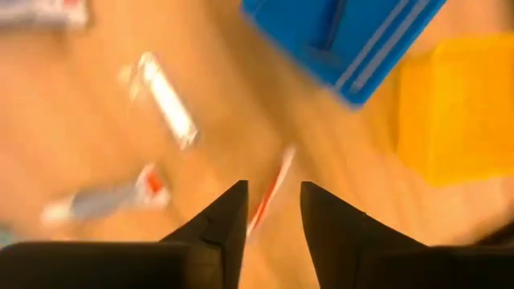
<question>In 3D, how far are the fingertips from the yellow basket at (455, 117)? A rough figure will do.</question>
<answer>Looks like 24cm.</answer>
